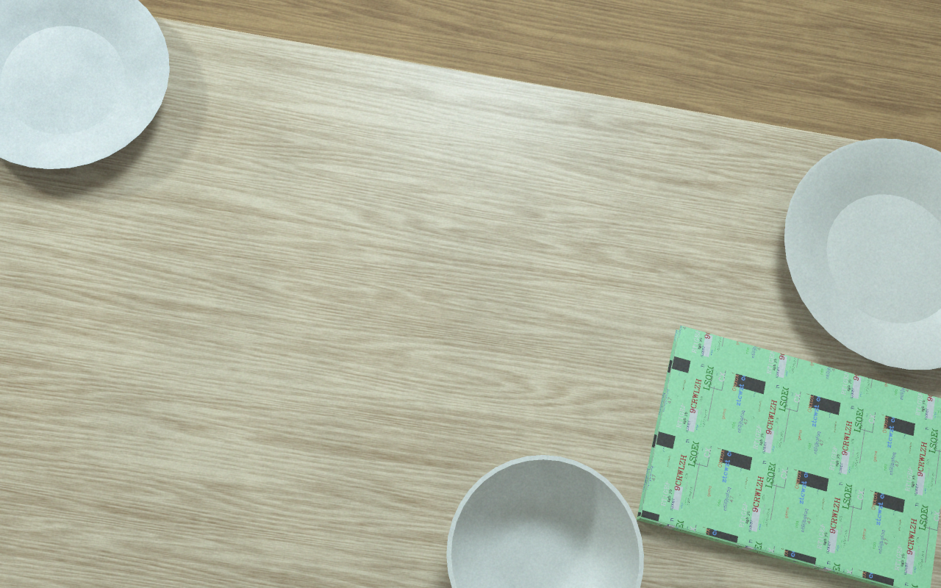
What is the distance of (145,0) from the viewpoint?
62.05 inches

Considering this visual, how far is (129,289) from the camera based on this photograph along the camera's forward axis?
31.80 inches

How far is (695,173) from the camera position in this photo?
34.75 inches

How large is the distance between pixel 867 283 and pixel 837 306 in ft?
0.114

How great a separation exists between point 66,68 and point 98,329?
7.83 inches

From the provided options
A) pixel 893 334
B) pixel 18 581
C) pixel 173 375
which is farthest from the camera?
pixel 893 334

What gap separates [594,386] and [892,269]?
0.249m

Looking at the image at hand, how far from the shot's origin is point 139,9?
0.848 meters

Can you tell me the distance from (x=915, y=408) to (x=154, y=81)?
597 millimetres

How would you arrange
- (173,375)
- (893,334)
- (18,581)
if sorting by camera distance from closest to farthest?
(18,581), (173,375), (893,334)

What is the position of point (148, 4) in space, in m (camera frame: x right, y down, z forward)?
(-0.437, -0.394, 1.575)

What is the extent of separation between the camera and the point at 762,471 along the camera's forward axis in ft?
2.651

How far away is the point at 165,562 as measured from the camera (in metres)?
0.758

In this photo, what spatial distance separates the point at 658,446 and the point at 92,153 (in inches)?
17.56

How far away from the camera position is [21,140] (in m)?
0.819

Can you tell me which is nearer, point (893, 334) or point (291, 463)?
point (291, 463)

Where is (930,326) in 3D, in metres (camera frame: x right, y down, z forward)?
(0.341, 0.024, 0.860)

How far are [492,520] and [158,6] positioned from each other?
3.471 ft

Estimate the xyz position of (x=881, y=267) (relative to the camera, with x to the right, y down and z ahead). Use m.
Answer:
(0.309, -0.020, 0.873)

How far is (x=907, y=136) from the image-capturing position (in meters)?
1.648

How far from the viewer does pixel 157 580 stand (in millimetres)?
754

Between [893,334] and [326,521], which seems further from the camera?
[893,334]
